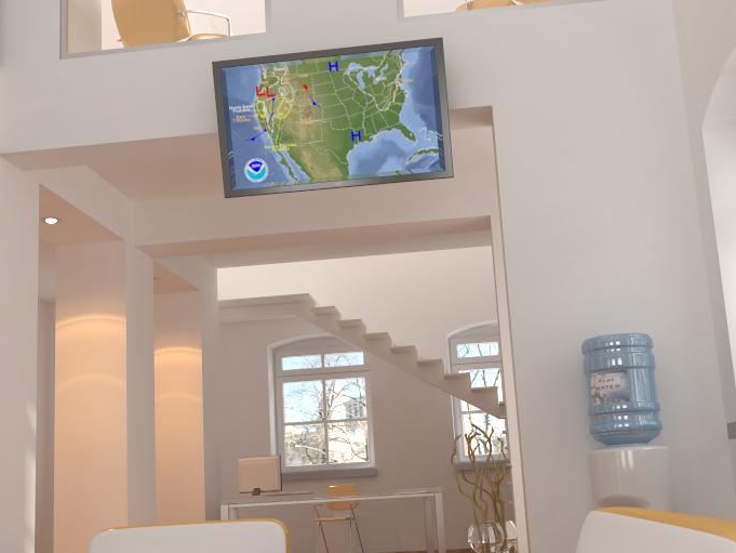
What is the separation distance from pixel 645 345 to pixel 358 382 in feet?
30.5

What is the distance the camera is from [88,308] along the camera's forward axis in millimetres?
8237

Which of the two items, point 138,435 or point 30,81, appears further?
point 138,435

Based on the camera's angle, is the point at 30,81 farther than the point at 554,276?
Yes

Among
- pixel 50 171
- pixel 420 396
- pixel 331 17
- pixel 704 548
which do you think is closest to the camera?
pixel 704 548

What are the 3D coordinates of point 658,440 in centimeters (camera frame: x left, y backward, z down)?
(-161, -528, 91)

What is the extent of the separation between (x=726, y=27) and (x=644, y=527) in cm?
312

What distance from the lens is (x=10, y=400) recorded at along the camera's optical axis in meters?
6.04

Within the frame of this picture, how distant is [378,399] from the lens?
39.1 feet

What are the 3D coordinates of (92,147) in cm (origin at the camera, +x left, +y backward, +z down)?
(176, -613, -82)

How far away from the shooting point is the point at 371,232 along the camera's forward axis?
8507 millimetres

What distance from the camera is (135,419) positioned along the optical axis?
8.20 m

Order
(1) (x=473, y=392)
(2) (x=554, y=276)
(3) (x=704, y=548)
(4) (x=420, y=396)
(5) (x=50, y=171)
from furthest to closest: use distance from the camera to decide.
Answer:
1. (4) (x=420, y=396)
2. (1) (x=473, y=392)
3. (5) (x=50, y=171)
4. (2) (x=554, y=276)
5. (3) (x=704, y=548)

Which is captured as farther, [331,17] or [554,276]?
[331,17]

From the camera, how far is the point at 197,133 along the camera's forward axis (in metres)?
6.00

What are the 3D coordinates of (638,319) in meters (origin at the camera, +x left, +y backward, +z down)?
(-1.53, -5.43, 0.25)

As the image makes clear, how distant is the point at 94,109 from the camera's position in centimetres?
612

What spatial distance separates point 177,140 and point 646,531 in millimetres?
4444

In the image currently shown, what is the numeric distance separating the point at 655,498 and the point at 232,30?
12.4 feet

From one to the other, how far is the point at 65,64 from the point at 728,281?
4.27 m

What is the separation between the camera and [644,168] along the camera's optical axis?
561 cm

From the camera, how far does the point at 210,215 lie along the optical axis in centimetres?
849

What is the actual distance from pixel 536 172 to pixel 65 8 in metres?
3.25
